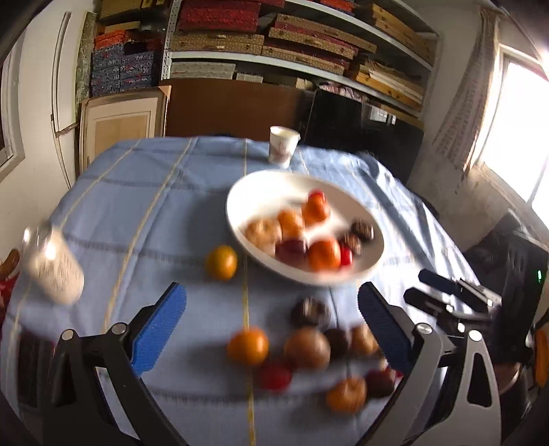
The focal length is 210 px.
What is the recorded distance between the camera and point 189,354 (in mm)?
165

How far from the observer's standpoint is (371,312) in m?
0.091

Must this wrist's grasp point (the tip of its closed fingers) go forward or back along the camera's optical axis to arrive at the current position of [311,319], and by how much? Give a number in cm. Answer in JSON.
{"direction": "forward", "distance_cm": 6.7}

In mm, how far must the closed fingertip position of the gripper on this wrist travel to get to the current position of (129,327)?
88

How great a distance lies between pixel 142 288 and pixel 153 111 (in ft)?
3.820

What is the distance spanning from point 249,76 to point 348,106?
62.4 centimetres

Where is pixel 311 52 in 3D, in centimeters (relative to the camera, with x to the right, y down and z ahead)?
(24.2, -105.7, 94.7)

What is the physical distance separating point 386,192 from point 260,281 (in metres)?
0.455

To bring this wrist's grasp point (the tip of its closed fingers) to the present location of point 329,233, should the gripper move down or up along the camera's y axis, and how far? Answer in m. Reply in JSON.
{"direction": "up", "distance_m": 0.023}

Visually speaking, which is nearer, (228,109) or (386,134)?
(228,109)

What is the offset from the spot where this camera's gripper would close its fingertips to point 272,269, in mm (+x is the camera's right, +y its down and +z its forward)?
(1, 12, 94)

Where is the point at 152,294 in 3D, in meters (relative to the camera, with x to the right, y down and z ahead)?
(-0.134, 0.077, 0.201)

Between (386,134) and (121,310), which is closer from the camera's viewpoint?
(121,310)

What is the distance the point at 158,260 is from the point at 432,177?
1.777m

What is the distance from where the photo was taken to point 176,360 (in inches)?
6.16

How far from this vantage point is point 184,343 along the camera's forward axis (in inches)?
6.75

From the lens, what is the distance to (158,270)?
22.6 centimetres

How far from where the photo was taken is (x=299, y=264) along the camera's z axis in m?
0.248

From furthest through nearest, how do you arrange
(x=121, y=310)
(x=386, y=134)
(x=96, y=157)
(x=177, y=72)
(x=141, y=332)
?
(x=386, y=134) → (x=177, y=72) → (x=96, y=157) → (x=121, y=310) → (x=141, y=332)

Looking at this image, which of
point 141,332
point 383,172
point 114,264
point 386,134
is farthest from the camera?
point 386,134

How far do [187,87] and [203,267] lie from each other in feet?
3.908

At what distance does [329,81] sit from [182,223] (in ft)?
4.467

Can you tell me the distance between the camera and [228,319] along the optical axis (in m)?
0.203

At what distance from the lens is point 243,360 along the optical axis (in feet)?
0.499

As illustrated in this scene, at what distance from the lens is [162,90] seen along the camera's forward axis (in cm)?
89.5

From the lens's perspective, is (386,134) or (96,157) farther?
(386,134)

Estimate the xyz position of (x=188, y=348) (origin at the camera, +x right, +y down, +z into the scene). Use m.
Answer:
(-0.080, 0.119, 0.169)
